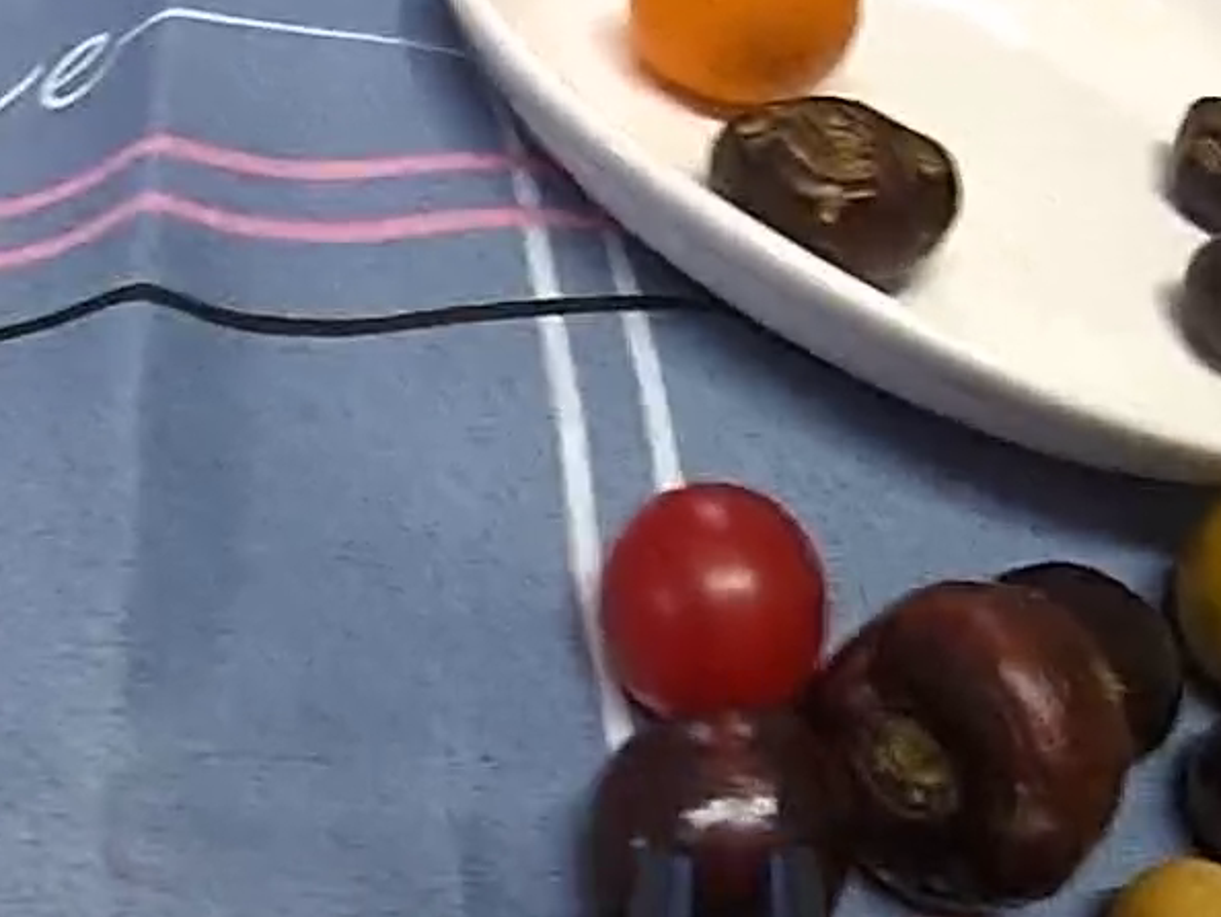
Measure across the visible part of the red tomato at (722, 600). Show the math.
Actual size ≈ 2.8 cm
Edges: (599, 600), (825, 600)
Size in the image = 825 - 599 = 226 px
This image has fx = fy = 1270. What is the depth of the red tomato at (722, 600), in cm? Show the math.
Depth = focal length * actual size / size in the image = 1270 * 2.8 / 226 = 15.7 cm
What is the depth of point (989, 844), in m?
0.144
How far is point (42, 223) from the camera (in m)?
0.175
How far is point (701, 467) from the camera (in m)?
0.188
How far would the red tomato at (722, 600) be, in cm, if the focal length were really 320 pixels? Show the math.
Depth = focal length * actual size / size in the image = 320 * 2.8 / 226 = 4.0 cm
